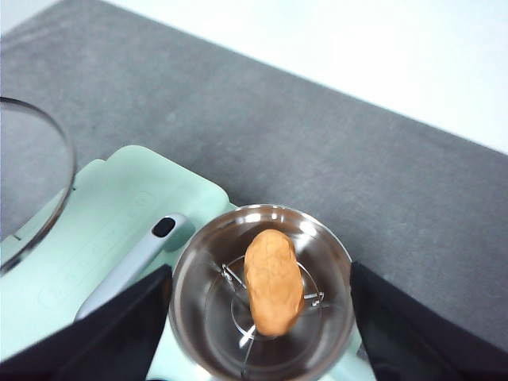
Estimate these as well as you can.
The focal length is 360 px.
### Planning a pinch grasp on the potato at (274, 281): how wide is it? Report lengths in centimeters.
4.8 cm

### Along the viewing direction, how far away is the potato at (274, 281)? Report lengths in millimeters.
295 mm

